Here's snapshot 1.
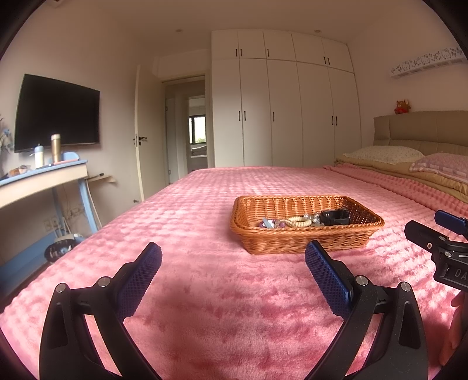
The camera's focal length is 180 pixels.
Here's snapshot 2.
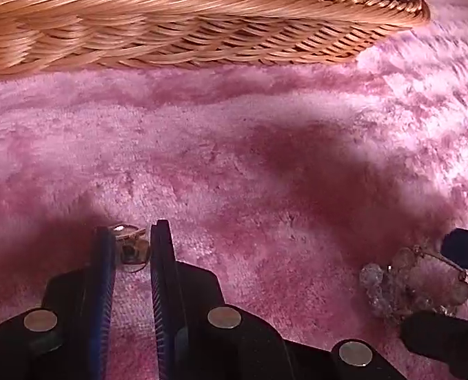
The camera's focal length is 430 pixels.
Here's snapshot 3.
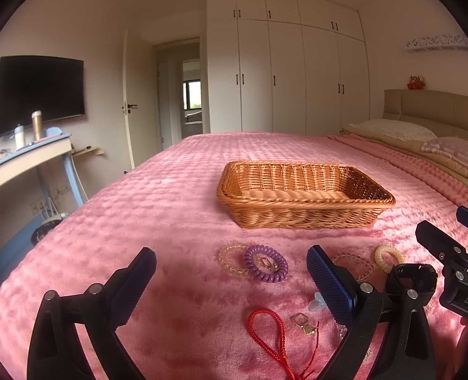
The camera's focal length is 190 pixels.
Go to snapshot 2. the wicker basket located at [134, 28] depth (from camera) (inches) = 6.1
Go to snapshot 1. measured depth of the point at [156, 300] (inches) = 7.2
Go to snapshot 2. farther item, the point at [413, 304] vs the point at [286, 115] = point at [286, 115]
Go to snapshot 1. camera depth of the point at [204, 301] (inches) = 7.5
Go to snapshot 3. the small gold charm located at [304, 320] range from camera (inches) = 5.2
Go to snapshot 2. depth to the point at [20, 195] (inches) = 5.2
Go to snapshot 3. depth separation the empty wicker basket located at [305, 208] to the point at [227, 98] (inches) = 68.1
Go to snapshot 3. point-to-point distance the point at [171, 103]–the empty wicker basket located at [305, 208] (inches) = 159.2
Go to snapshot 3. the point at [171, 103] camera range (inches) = 139.2
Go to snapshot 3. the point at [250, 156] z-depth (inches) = 27.3
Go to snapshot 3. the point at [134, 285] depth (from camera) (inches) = 2.9
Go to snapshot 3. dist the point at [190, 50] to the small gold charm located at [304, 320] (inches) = 146.4
